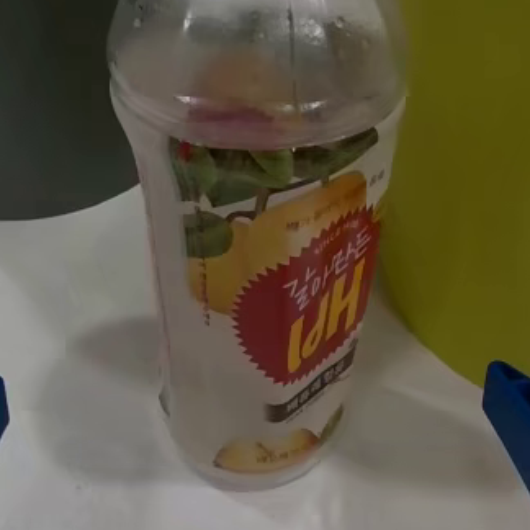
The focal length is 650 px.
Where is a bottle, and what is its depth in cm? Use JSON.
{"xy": [257, 67], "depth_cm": 11.9}
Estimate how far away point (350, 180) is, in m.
0.139
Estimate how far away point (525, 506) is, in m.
0.210
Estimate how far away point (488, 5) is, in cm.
16.1
